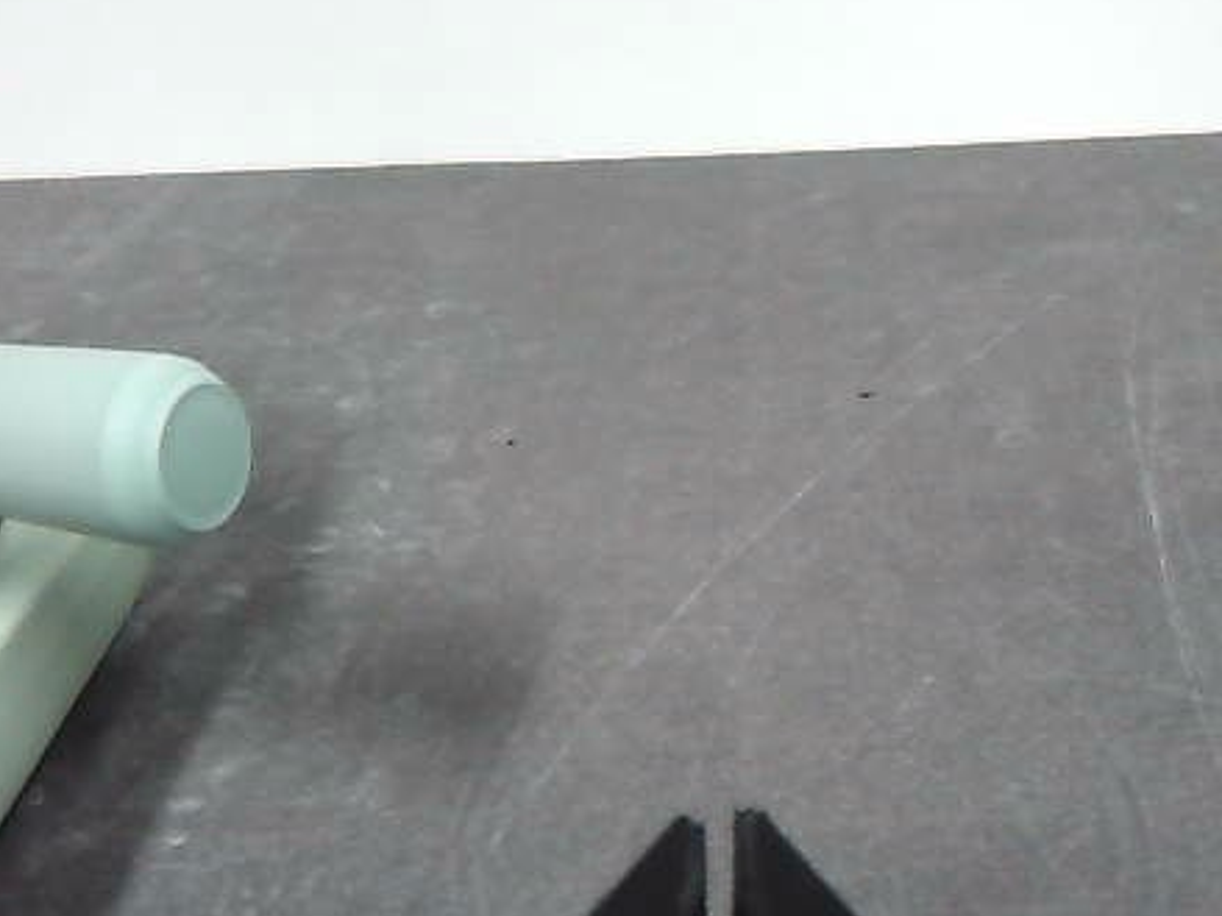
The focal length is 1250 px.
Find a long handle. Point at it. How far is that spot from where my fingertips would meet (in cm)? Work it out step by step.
Where the fingertips would meet: at (722, 857), depth ≈ 12.3 cm
Long handle: at (123, 446), depth ≈ 19.5 cm
Forward = object depth - fingertip depth = 19.5 - 12.3 = 7.2 cm
Right of the fingertips ≈ -9.2 cm
Down from the fingertips ≈ -4.6 cm
Distance = sqrt(forward^2 + right^2 + down^2) = sqrt(7.2^2 + (-9.2)^2 + (-4.6)^2) = 12.6 cm
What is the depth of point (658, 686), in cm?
32.2
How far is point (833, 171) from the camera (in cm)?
66.5
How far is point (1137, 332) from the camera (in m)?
0.490
